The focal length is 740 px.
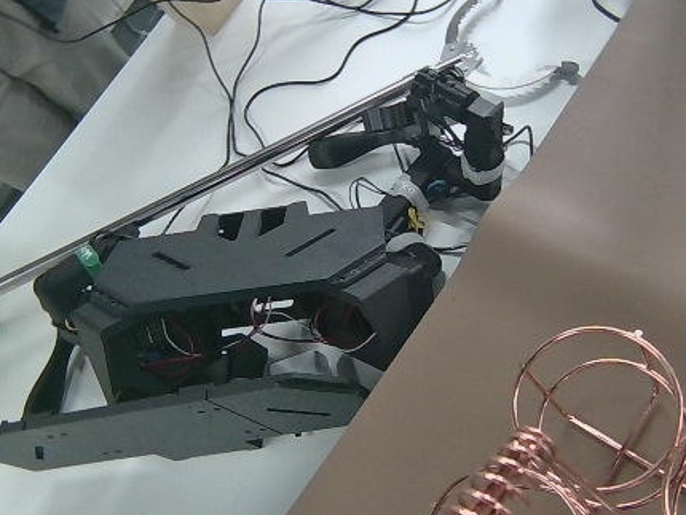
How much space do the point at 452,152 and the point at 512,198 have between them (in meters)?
0.133

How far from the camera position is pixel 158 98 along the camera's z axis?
3.272ft

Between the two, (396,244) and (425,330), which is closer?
(425,330)

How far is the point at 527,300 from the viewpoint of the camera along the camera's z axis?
53.8 cm

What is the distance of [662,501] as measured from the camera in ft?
1.437

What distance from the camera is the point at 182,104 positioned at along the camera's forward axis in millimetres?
968

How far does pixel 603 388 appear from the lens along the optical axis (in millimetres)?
487

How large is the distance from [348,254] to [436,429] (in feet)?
0.510

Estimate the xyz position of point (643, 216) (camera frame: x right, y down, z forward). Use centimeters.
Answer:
(21.9, -3.0, 52.7)

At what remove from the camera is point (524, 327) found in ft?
1.740

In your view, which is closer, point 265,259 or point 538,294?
point 538,294

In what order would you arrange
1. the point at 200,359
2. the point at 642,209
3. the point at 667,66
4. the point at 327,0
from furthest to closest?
the point at 327,0, the point at 200,359, the point at 667,66, the point at 642,209

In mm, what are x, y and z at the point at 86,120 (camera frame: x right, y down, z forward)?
(-349, -188, 1044)

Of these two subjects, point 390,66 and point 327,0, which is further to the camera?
point 327,0

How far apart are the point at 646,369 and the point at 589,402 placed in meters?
0.044

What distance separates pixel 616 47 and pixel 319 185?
0.341 m

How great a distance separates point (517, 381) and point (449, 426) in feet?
0.191

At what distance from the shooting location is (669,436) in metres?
0.457

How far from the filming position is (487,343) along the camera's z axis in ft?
1.762

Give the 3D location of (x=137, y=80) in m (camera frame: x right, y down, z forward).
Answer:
(-0.278, -0.241, 1.032)

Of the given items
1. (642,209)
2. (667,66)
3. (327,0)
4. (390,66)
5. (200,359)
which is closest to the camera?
(642,209)

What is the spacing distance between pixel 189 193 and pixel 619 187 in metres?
0.465

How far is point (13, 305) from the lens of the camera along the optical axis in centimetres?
93.2
